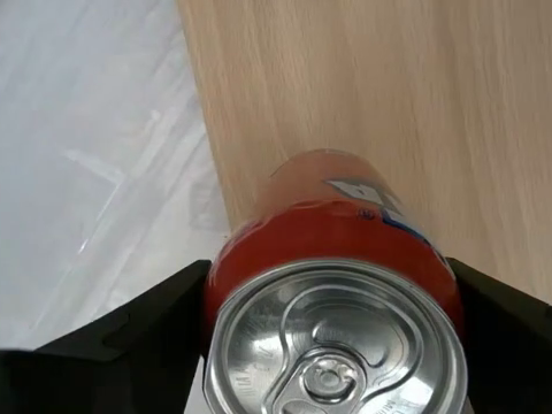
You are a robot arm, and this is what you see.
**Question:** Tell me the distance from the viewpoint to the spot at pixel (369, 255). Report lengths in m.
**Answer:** 0.076 metres

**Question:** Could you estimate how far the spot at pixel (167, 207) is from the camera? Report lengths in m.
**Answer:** 0.237 metres

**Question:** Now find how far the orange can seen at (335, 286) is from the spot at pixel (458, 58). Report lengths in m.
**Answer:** 0.177 metres

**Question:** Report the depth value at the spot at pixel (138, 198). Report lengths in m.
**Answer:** 0.235 metres

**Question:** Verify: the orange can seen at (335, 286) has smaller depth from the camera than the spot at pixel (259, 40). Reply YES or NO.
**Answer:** YES

